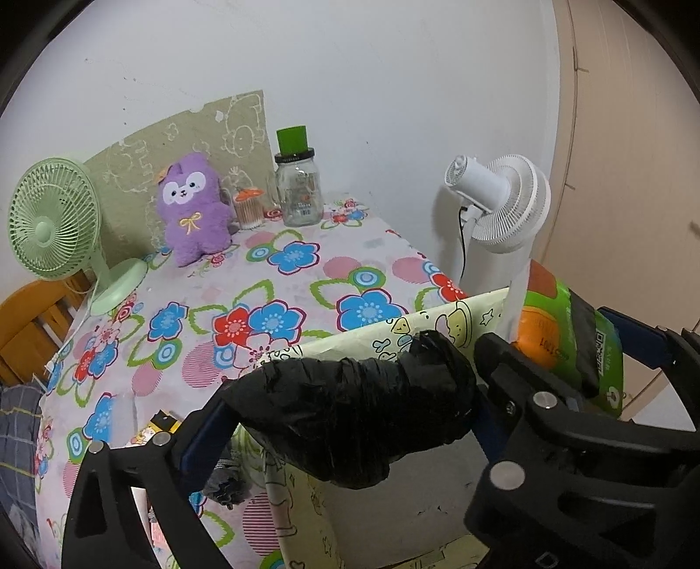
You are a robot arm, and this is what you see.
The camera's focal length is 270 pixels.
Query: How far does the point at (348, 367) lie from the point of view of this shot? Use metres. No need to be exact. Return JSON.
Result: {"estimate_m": 0.09}
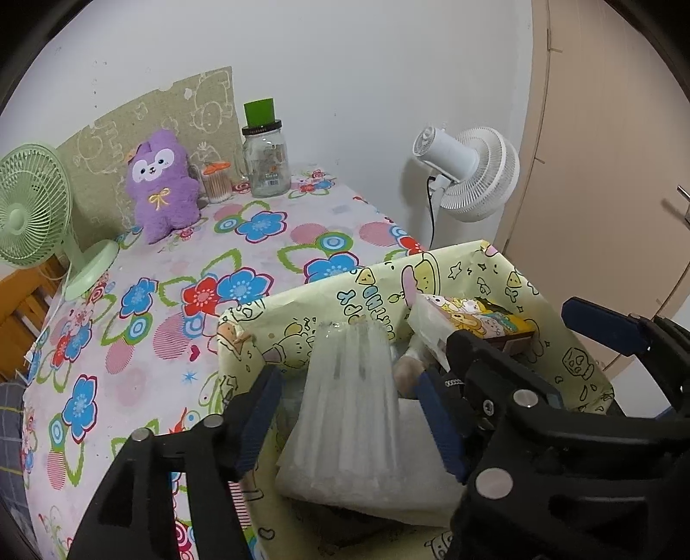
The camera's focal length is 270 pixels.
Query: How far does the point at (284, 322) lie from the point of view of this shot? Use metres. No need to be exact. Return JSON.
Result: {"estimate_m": 0.16}
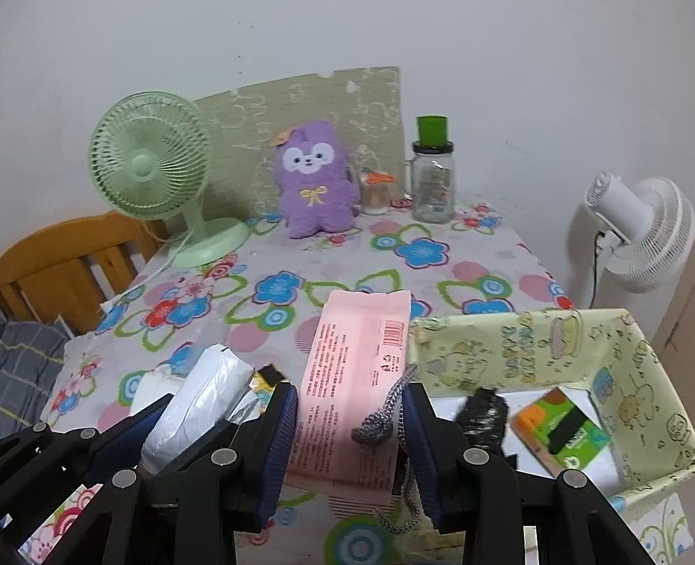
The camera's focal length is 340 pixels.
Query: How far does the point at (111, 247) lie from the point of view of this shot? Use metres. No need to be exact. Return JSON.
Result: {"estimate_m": 0.70}
